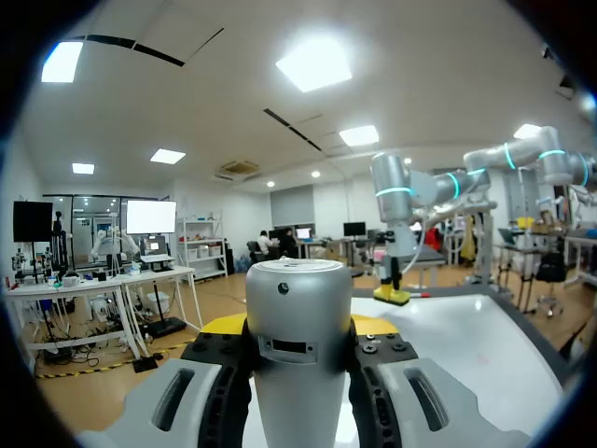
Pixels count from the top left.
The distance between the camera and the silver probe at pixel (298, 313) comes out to 7 cm.
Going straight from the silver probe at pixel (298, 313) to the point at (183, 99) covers 262 cm.
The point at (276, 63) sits 133 cm from the camera.
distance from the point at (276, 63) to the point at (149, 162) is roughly 325 cm
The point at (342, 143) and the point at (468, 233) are 343 cm apart.
